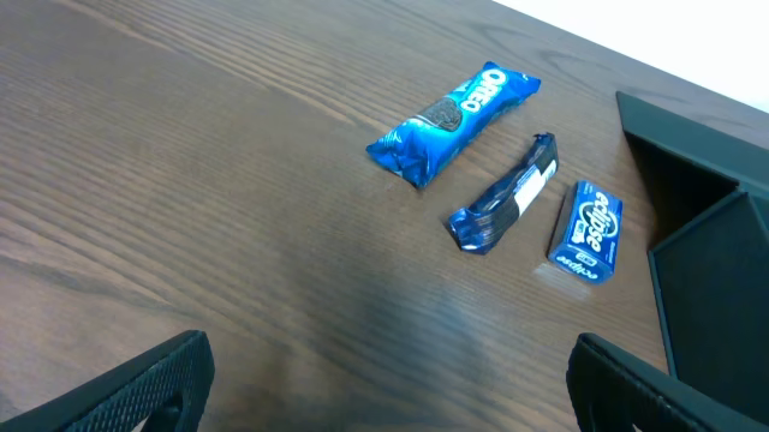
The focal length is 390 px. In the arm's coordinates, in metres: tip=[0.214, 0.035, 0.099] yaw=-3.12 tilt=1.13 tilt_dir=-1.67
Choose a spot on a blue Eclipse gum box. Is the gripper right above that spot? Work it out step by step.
Blue Eclipse gum box: at (585, 235)
Going straight down, the gripper lands at: (325, 431)
Offset right in the image ≈ 0.164 m
Offset up in the image ≈ 0.122 m
Image right, in the arm's axes = (cos(yaw), sin(yaw)) = (cos(-3.12), sin(-3.12)) = (-1.000, -0.022)
Image up, in the arm's axes = (-sin(yaw), cos(yaw)) = (0.022, -1.000)
Move = offset right × image right + offset up × image up = 0.164 × (-1.000, -0.022) + 0.122 × (0.022, -1.000) = (-0.161, -0.126) m
Target = tip + move = (0.214, 0.035) + (-0.161, -0.126) = (0.053, -0.091) m
Distance to move = √((-0.161)² + (-0.126)²) = 0.204 m
Lined up (within 0.02 m)? 0.204 ≥ 0.02, so no
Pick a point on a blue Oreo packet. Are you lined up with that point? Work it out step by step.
Blue Oreo packet: at (423, 144)
Going straight down, the gripper lands at: (325, 431)
Offset right in the image ≈ 0.044 m
Offset up in the image ≈ 0.165 m
Image right, in the arm's axes = (cos(yaw), sin(yaw)) = (cos(-3.12), sin(-3.12)) = (-1.000, -0.022)
Image up, in the arm's axes = (-sin(yaw), cos(yaw)) = (0.022, -1.000)
Move = offset right × image right + offset up × image up = 0.044 × (-1.000, -0.022) + 0.165 × (0.022, -1.000) = (-0.040, -0.166) m
Target = tip + move = (0.214, 0.035) + (-0.040, -0.166) = (0.174, -0.131) m
Distance to move = √((-0.040)² + (-0.166)²) = 0.171 m
Lined up (within 0.02 m)? 0.171 ≥ 0.02, so no
